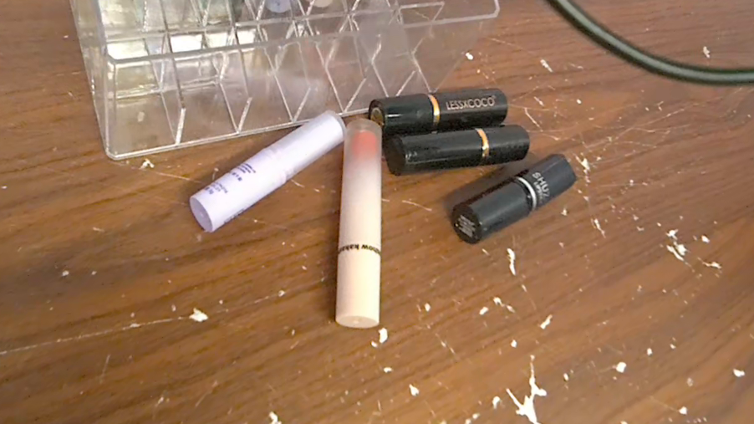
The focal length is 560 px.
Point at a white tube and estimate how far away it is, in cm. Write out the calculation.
Position in the image: (280, 162)
Endpoints: (195, 218), (341, 121)
Span in the image = √((341 - 195)² + (218 - 121)²) = 175 px
Real span ≈ 8.3 cm
Distance = focal length · real span / span in the image = 560 · 8.3 / 175 = 26.6 cm
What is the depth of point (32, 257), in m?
0.222
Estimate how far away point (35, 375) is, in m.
0.204
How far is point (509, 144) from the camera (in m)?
0.303
